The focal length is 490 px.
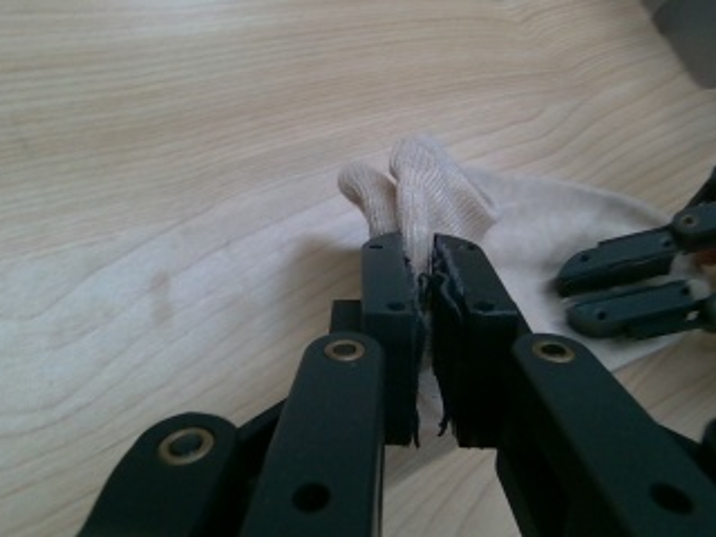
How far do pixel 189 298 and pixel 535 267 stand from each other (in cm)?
12.7

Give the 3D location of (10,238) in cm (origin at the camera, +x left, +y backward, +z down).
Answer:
(9.7, -13.6, -0.8)

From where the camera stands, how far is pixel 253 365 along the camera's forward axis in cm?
14.6

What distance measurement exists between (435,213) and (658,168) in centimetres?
17.4

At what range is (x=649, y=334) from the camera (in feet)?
0.53

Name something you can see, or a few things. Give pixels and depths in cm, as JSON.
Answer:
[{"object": "sock", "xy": [421, 184], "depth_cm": 13.6}]

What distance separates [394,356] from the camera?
0.263 ft

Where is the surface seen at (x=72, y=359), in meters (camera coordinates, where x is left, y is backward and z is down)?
(0.077, -0.132, 0.025)

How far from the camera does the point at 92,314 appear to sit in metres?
0.14

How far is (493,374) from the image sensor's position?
0.08 meters

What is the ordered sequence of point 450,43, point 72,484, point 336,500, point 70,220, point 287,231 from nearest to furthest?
point 336,500, point 72,484, point 70,220, point 287,231, point 450,43

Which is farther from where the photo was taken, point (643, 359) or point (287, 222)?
point (643, 359)

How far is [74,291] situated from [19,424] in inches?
1.42

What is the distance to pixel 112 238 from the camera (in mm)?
145

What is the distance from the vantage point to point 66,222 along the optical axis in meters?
0.14

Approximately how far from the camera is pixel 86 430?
12.7cm

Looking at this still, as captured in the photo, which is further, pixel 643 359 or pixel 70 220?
pixel 643 359

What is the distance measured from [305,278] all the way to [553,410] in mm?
110
